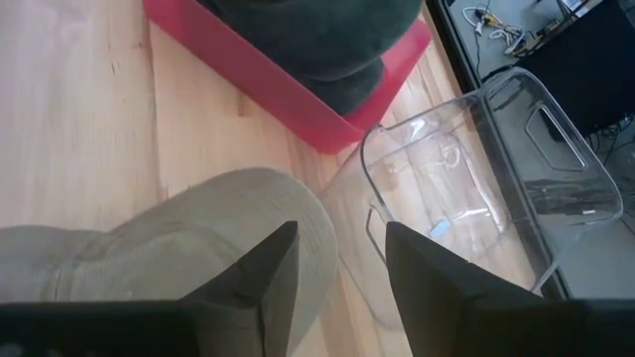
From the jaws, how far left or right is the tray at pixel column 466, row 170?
6.9 inches to the right
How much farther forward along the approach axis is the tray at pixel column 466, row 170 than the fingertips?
11.0 inches
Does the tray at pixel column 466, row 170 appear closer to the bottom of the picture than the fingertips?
no
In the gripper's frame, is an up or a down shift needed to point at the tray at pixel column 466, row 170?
down
